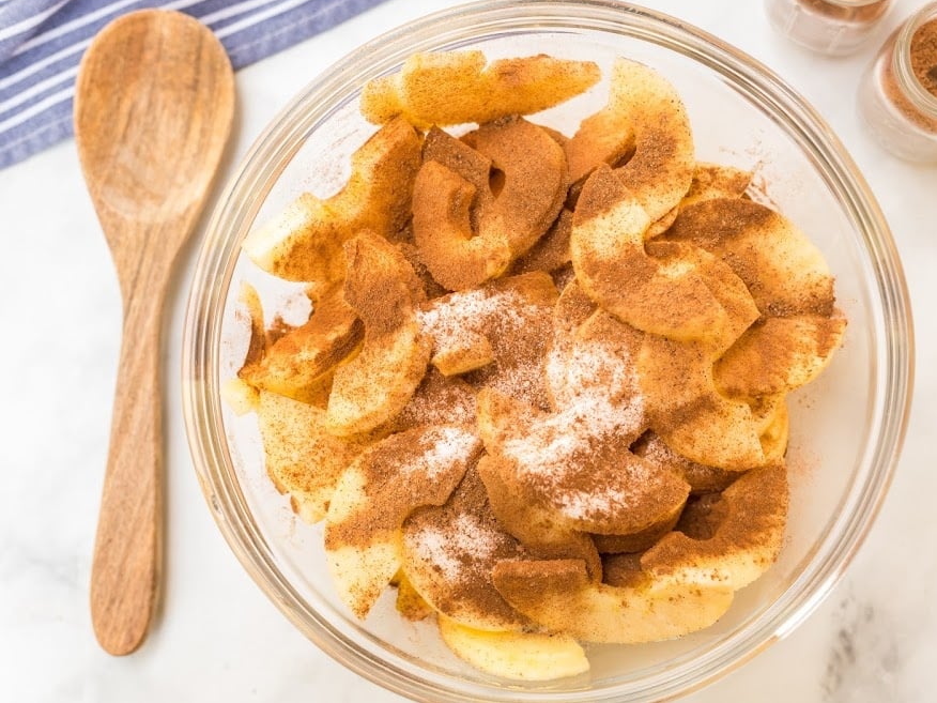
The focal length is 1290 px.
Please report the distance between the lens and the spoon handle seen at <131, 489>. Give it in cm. 51.3 centimetres
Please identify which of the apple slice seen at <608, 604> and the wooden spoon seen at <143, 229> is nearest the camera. the apple slice
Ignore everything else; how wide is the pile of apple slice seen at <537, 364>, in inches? 8.2 inches
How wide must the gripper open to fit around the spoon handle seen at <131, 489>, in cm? 2.2 centimetres
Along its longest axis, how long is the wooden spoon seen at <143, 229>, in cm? 25.6 centimetres
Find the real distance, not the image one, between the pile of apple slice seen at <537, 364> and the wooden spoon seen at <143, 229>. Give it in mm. 185 millimetres
